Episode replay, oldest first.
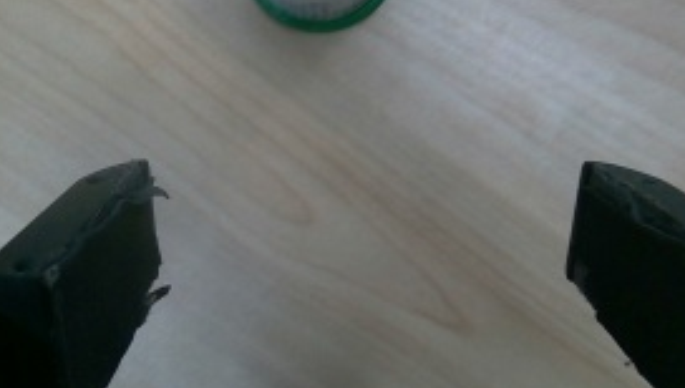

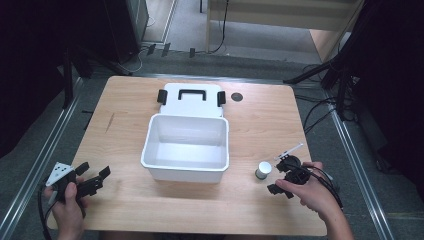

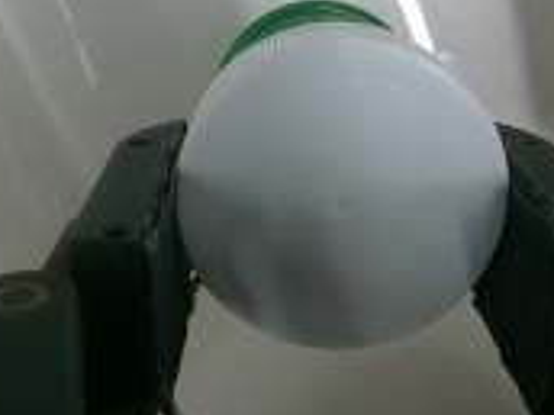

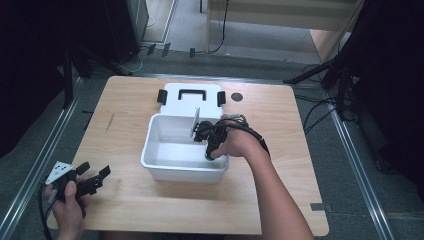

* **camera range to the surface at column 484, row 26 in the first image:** 133 millimetres.
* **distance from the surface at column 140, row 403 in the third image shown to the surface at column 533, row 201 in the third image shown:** 51 millimetres.
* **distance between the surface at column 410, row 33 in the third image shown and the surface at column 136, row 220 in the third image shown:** 115 millimetres.
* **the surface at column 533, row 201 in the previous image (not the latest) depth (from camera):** 82 millimetres.
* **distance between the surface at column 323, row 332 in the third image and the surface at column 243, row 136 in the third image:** 28 millimetres.
